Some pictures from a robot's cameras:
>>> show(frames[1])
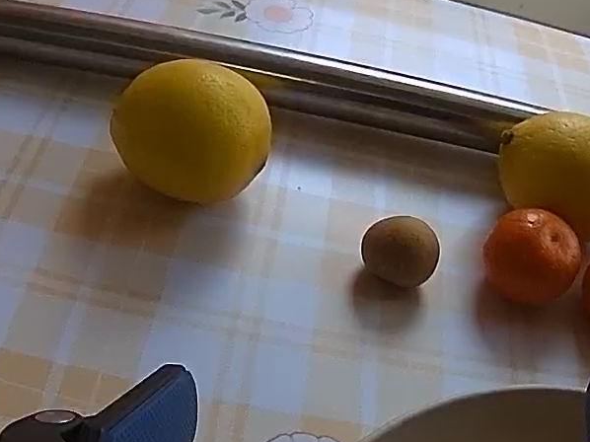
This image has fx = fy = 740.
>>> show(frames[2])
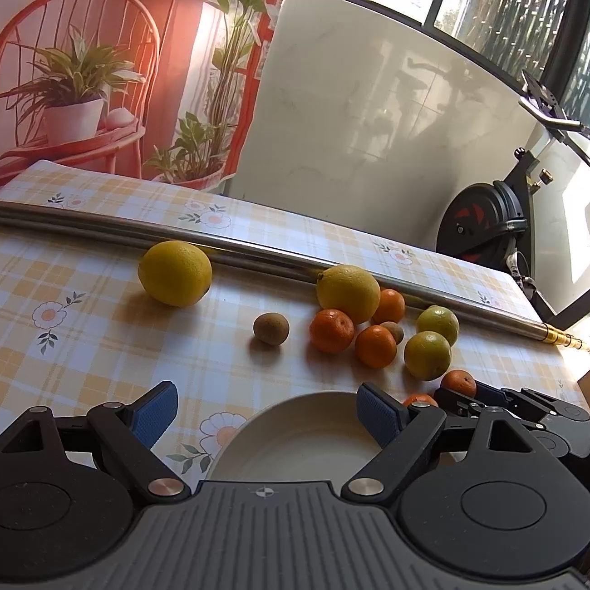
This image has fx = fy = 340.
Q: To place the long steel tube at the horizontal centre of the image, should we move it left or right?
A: right
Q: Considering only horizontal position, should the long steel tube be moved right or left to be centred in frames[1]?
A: right
